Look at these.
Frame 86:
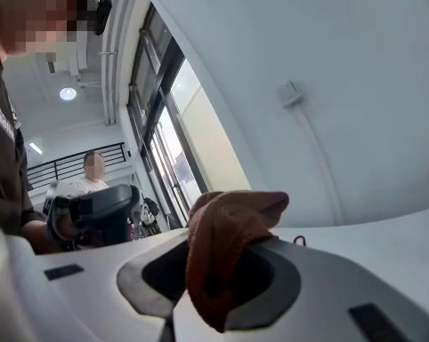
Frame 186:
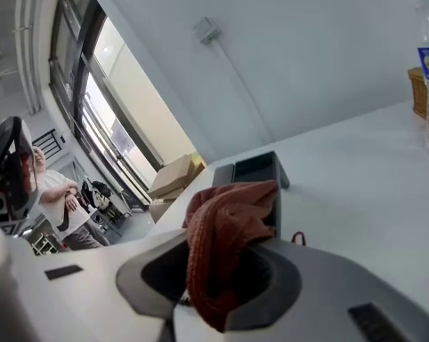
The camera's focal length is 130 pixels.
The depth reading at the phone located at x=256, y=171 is 0.19 m.
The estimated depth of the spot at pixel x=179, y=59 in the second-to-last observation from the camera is 1.25 m.
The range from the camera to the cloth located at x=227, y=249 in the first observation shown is 0.08 m.
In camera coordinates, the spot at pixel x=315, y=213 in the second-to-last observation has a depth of 0.47 m.
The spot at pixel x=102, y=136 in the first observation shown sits 3.62 m from the camera.
